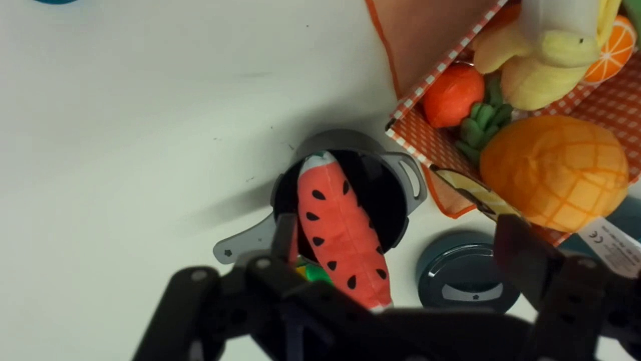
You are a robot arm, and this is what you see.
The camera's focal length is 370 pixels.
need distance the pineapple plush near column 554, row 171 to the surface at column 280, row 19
259 mm.

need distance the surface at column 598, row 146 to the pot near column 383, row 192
160 mm.

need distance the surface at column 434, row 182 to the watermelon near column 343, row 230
151 mm.

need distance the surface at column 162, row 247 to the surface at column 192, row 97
186 mm.

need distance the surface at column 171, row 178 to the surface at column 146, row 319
209 mm.

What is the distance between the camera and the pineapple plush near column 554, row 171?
261 mm.

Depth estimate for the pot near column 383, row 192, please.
330 mm.

